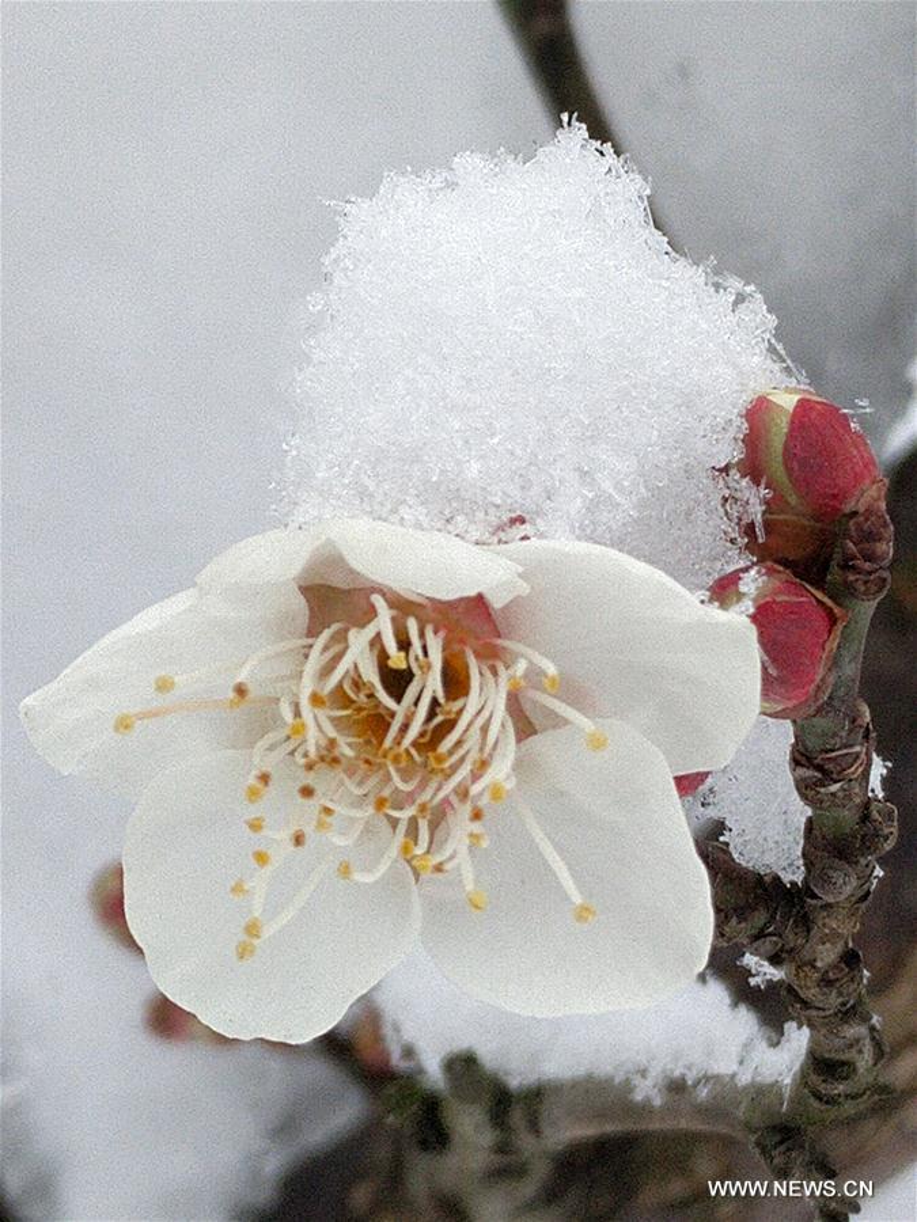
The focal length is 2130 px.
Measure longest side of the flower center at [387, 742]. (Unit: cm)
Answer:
Around 1.6 centimeters.
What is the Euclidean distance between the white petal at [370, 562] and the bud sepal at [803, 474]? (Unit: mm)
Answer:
Around 17 millimeters.
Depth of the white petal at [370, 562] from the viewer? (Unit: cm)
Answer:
Around 6.8 centimeters.
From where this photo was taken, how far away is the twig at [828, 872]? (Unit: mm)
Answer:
Around 84 millimeters.
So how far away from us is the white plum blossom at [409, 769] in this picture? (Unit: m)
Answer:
Around 0.078 meters.
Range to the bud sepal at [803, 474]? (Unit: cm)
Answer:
Around 7.5 centimeters.
